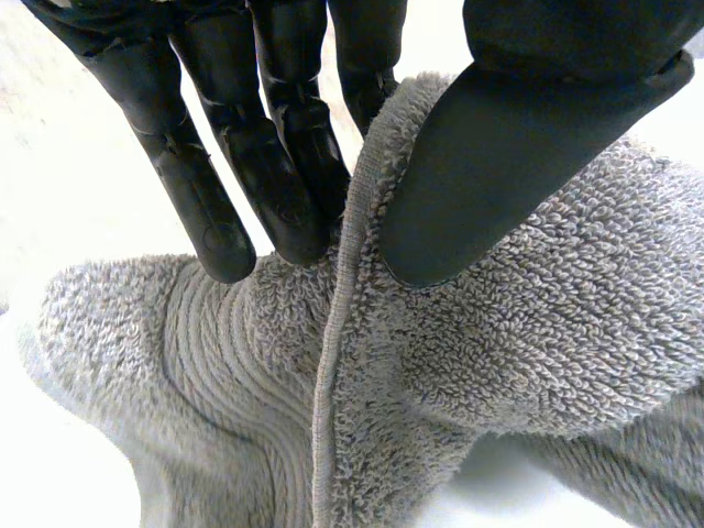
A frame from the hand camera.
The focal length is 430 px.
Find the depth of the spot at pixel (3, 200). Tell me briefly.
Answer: Around 580mm.
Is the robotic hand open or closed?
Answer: Partly closed, with fabric between thumb and fingers
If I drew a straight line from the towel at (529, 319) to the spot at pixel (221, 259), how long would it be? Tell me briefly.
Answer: It's about 86mm.
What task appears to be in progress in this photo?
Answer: A black robotic hand appears to be grasping or handling a grey towel.
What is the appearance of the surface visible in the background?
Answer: A bright, whitish surface
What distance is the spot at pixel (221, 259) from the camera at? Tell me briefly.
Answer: The camera is 119mm from the spot at pixel (221, 259).
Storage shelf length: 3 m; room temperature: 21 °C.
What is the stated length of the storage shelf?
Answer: 3 m
